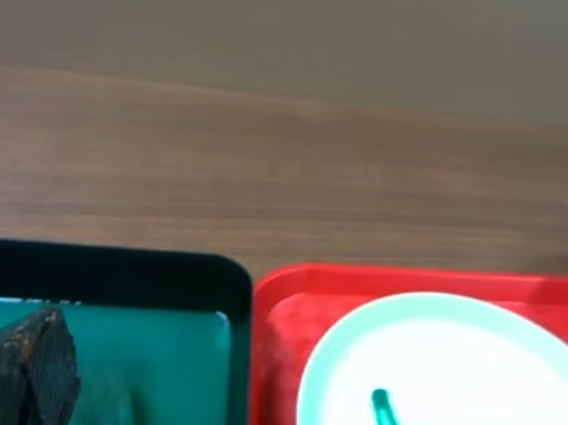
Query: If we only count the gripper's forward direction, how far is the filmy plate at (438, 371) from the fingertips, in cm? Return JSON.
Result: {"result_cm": 15.9}
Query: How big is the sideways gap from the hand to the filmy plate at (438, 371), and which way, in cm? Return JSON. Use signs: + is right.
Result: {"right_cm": 5.1}
